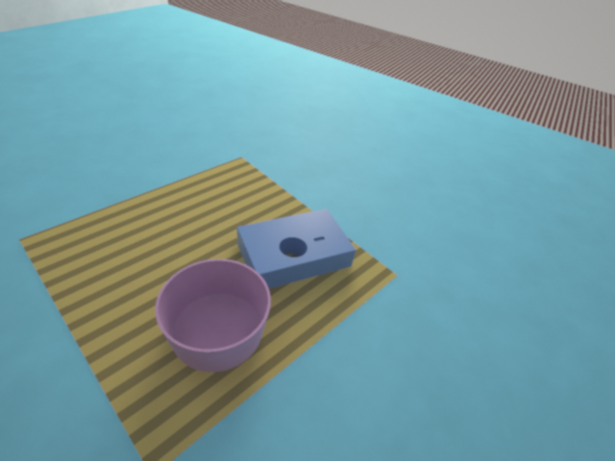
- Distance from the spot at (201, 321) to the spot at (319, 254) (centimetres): 14.6
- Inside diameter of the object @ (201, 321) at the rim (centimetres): 9.8
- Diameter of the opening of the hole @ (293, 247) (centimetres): 3.3
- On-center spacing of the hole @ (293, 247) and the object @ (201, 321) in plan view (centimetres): 11.9
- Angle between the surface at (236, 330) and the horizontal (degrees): 0
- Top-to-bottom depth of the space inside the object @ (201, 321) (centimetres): 4.6
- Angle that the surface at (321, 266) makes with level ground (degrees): 90
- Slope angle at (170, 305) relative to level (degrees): 82
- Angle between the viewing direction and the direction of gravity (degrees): 47
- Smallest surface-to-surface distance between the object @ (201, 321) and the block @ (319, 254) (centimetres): 1.2
